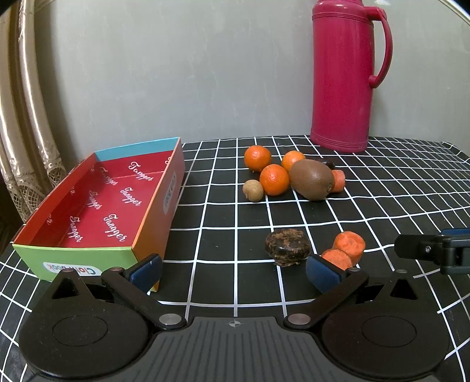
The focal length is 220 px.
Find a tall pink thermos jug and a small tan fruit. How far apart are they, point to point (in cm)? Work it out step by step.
Tall pink thermos jug: pixel (342, 73), depth ≈ 31.5 cm
Small tan fruit: pixel (253, 190), depth ≈ 26.9 cm
Difference in the image plane ≈ 28.3 cm
Depth difference = 31.5 − 26.9 = 4.6 cm
Total distance = √(difference in the image plane² + depth difference²) = √(28.3² + 4.6²) = 28.7 cm
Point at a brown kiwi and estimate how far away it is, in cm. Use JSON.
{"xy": [311, 179], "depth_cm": 25.4}
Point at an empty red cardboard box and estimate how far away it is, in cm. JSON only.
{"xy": [97, 203], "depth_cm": 29.6}
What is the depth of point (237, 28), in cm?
36.9
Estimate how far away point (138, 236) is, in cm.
15.1
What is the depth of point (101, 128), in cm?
49.3
